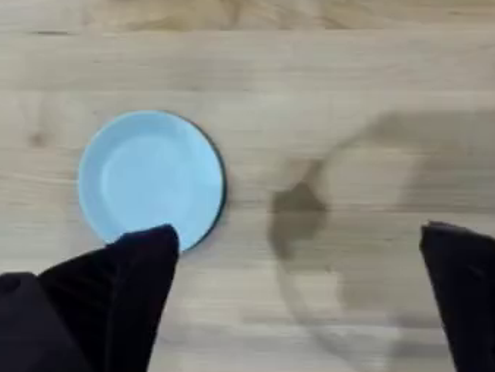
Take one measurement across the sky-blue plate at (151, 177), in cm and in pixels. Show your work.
Physical span ≈ 11.7 cm
Edges: (79, 170), (225, 187)
Apparent span = √((225 − 79)² + (187 − 170)²) = 147 px
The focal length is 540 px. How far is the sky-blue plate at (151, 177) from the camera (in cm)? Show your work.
Depth = focal length × physical span / apparent span = 540 × 11.7 / 147 = 43.0 cm
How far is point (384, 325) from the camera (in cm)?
41.2
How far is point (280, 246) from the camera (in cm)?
41.5
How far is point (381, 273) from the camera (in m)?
0.409
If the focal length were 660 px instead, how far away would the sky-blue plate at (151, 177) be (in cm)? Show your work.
Depth = focal length × physical span / apparent span = 660 × 11.7 / 147 = 52.5 cm
